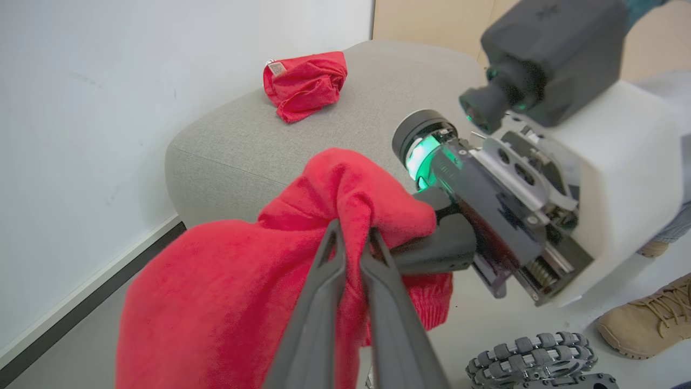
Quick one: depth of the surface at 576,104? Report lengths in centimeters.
~8.8 cm.
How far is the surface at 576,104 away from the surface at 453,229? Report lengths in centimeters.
~6.7 cm.
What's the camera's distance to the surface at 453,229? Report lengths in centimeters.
~12.7 cm.
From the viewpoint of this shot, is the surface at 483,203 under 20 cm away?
Yes.
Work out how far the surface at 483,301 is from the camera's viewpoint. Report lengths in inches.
~24.8 in.
